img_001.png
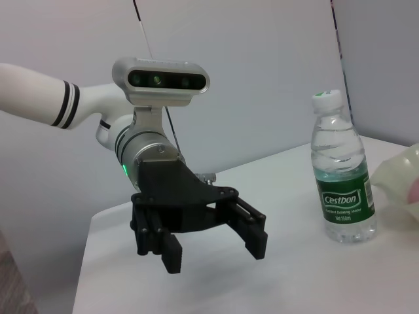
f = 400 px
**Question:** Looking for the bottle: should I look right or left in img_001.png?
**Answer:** right

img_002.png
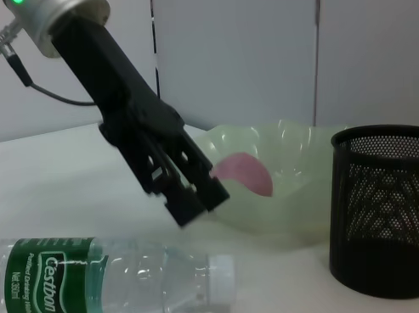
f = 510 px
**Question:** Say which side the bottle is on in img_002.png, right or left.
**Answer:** left

